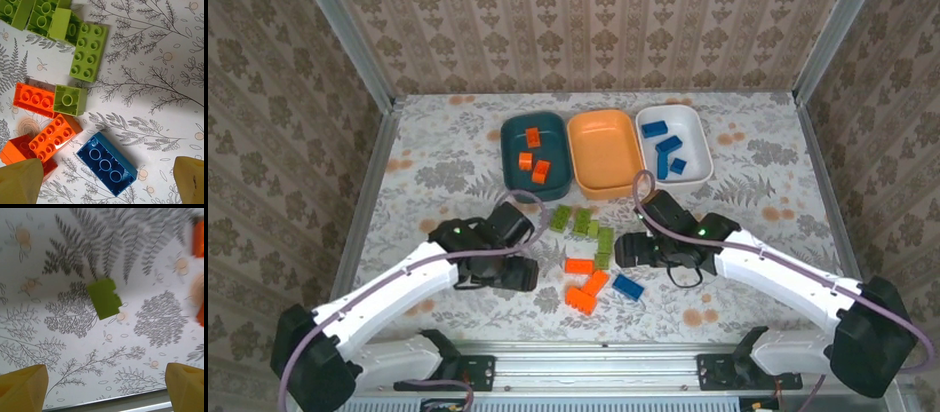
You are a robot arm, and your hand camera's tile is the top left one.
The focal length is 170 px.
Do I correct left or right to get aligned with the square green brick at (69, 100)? left
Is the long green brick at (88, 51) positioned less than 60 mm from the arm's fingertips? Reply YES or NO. NO.
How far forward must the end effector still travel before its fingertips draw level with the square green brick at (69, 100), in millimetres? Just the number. 106
